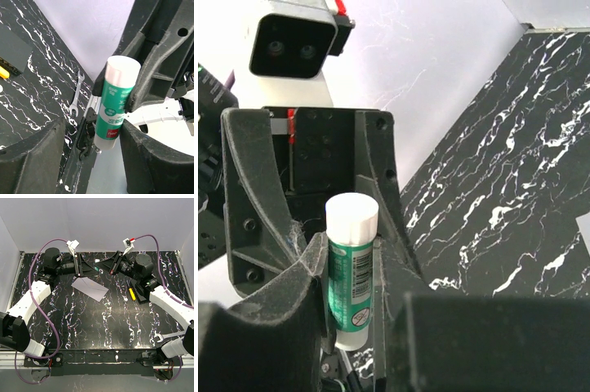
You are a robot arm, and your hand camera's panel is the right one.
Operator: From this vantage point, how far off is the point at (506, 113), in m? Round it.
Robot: about 0.67 metres
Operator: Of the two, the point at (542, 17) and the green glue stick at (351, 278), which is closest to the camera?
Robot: the green glue stick at (351, 278)
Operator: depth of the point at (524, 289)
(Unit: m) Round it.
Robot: about 0.47 metres
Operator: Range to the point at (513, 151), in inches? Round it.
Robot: about 24 inches
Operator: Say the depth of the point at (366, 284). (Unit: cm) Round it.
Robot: about 14 centimetres
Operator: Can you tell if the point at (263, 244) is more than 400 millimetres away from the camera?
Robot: nope
